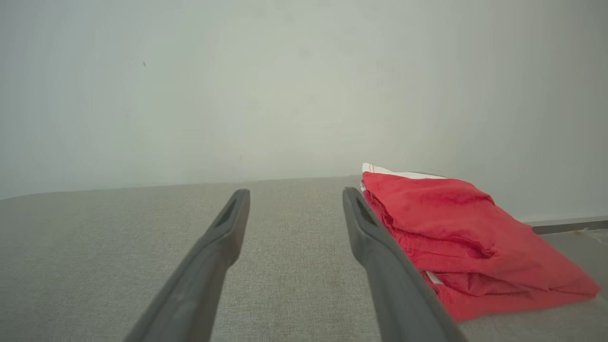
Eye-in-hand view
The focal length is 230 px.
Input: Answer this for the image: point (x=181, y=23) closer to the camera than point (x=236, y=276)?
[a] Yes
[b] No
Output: b
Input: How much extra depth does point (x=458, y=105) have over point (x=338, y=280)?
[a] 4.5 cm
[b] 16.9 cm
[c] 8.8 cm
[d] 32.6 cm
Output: d
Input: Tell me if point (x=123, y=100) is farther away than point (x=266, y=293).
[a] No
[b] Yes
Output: b
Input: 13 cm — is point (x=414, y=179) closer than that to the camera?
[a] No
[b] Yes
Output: a
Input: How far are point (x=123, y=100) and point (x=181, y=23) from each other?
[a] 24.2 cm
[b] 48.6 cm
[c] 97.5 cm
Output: a
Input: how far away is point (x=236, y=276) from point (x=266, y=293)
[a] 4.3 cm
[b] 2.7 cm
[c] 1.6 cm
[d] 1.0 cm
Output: a
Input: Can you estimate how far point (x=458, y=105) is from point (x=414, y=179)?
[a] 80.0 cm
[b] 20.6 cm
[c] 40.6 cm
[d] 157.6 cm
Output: c
